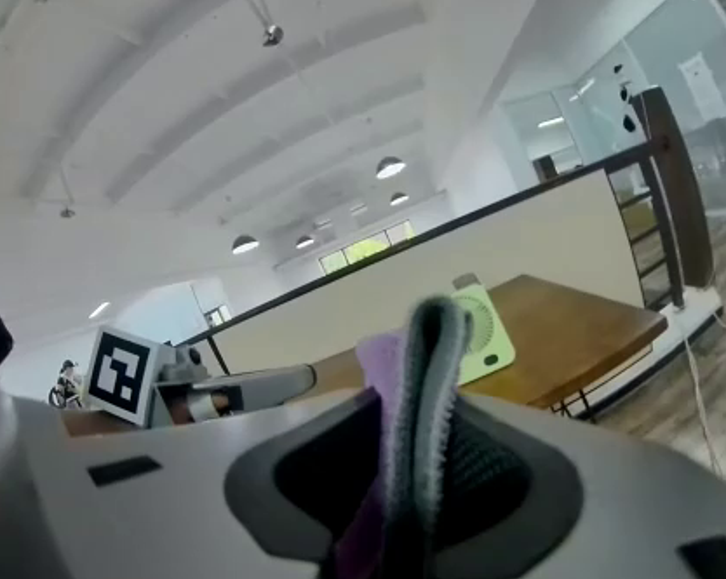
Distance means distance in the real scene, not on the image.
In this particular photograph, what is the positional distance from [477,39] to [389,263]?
2496mm

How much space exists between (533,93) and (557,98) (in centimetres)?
38.5

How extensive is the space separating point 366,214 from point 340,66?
3484 mm

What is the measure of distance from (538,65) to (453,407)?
4.462 m

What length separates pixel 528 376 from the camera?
0.360 meters

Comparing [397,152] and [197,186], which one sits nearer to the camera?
[197,186]

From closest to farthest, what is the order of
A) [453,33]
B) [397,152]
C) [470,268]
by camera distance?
[470,268]
[453,33]
[397,152]

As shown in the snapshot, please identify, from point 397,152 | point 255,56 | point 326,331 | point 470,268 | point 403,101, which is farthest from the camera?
point 397,152

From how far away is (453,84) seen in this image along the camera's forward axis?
102.33 inches

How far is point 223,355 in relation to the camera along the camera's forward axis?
43.03 inches

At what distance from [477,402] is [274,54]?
144.32 inches

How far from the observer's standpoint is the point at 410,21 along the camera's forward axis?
2.175 metres

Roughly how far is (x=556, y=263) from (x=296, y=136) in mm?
4299

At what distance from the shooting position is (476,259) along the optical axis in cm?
85.4

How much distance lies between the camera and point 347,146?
448.1 cm

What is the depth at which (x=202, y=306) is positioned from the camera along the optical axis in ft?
18.388

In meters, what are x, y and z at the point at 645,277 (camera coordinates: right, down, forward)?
(1.307, -0.016, 0.799)

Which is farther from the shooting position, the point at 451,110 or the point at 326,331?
the point at 451,110

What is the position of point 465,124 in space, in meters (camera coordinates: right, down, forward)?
(1.333, -2.250, 2.930)

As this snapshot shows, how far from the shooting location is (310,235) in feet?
20.598

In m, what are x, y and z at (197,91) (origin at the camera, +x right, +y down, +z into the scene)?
(-2.086, -2.241, 2.430)

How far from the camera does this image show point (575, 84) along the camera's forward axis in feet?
7.675

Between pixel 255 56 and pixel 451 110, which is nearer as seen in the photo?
pixel 255 56
